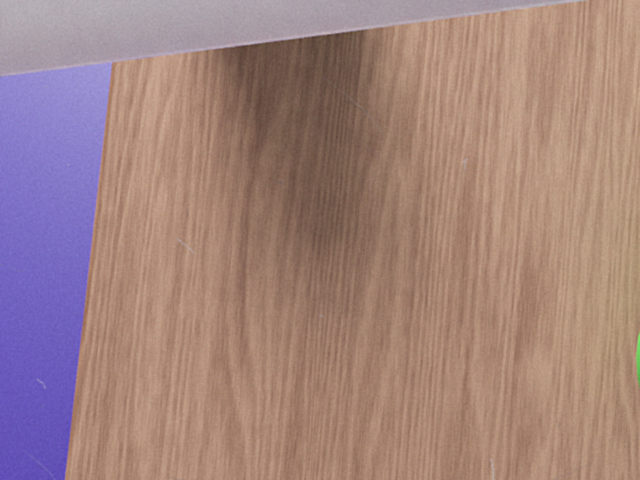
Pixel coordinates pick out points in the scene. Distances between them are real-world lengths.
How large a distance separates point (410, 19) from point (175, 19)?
0.142 feet

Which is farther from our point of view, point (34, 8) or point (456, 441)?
point (456, 441)

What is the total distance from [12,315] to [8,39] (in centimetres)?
129.4

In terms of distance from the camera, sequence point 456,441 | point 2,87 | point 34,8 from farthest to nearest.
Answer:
point 2,87
point 456,441
point 34,8

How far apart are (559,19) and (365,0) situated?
2.225ft

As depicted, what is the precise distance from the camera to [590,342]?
1.078 meters

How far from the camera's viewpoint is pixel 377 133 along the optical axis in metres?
1.099

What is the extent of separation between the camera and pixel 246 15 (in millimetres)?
442

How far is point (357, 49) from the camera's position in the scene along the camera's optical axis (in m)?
1.108

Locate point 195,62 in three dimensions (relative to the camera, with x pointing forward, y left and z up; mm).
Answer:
(1107, 55, 79)

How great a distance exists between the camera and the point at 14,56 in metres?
0.448

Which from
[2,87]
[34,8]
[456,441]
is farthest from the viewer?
[2,87]

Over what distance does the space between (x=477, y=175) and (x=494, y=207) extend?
0.053 feet

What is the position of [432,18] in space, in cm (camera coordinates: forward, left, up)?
(45.7, -2.1, 4.1)

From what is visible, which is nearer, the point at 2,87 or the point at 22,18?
the point at 22,18

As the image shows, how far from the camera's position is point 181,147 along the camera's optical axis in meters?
1.098

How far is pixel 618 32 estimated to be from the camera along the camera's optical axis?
43.66 inches

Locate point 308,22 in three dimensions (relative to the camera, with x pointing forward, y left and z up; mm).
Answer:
(447, 2, 39)

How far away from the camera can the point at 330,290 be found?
1.083m

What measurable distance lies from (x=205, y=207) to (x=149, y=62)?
2.79 inches

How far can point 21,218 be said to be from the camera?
5.704 feet
